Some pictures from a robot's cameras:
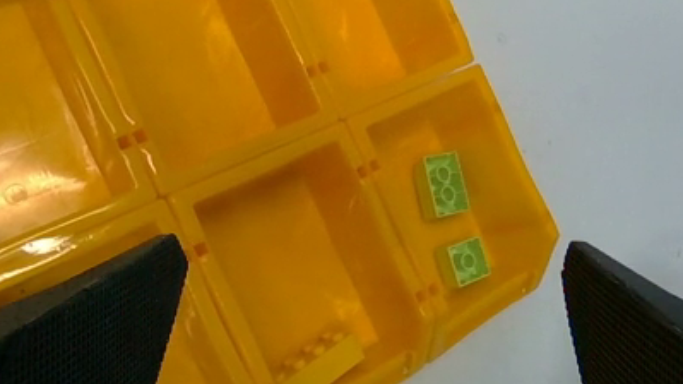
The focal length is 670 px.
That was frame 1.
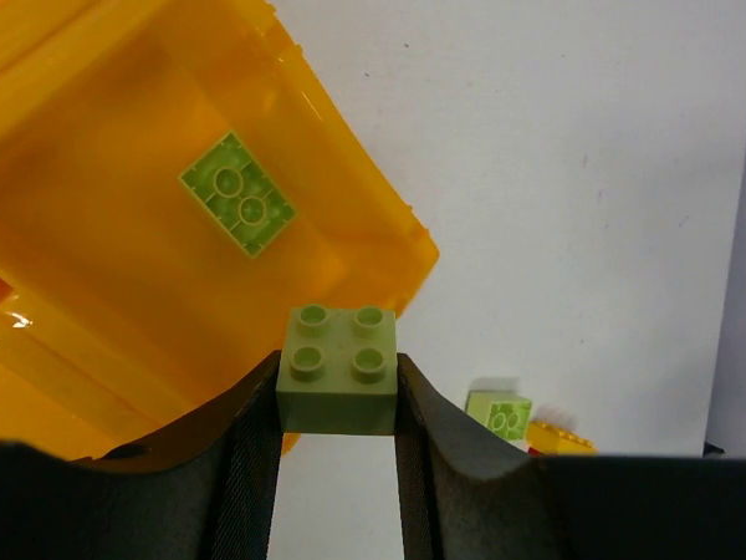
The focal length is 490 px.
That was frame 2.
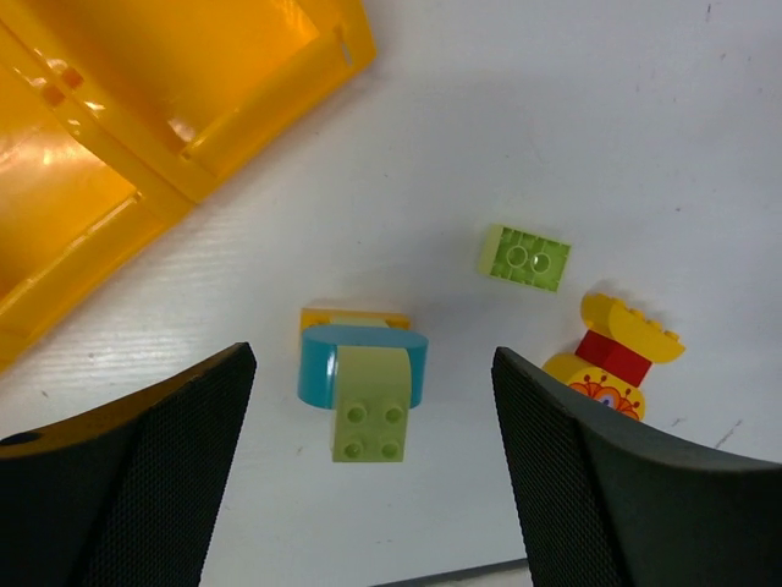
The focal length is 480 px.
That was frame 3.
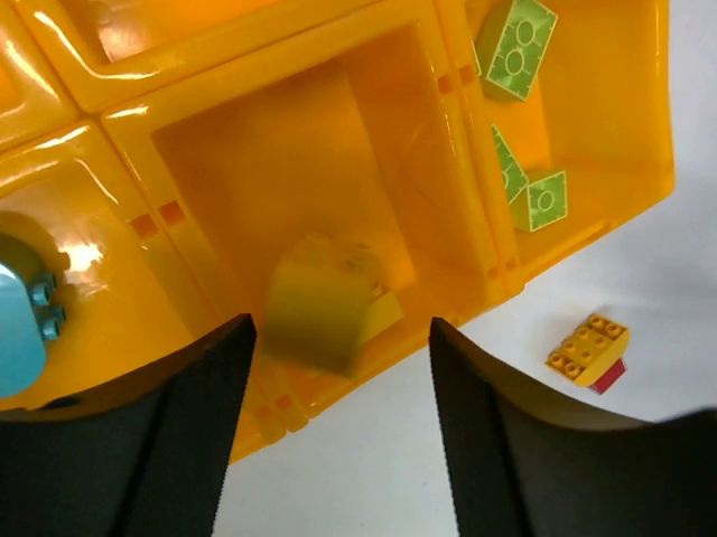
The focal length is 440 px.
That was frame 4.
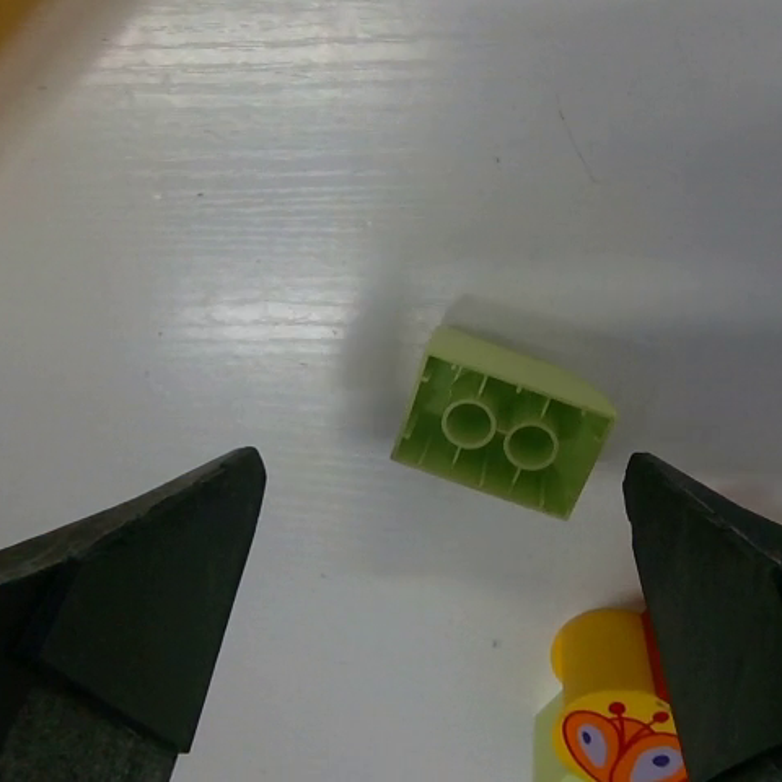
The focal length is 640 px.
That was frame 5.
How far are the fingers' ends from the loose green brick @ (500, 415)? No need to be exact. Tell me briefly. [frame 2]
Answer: Looks like 24 cm.
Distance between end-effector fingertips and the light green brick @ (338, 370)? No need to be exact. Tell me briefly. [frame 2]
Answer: I estimate 2 cm.
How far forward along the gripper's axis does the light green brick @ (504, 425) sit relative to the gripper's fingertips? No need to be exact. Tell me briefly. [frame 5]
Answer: 1 cm.
